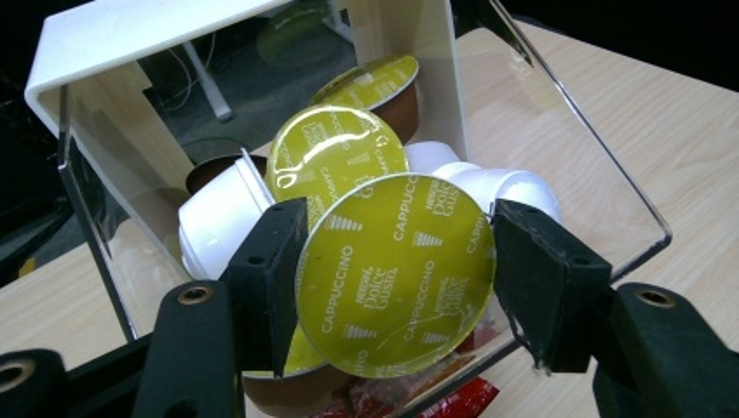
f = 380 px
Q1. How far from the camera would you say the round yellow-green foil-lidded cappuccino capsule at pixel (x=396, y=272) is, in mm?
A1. Looks like 80 millimetres.

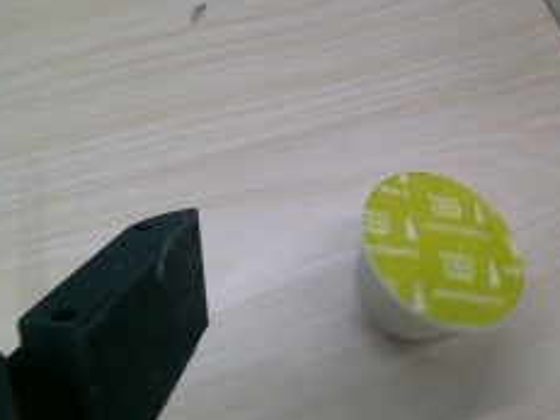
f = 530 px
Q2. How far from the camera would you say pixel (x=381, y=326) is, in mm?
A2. Looks like 172 millimetres.

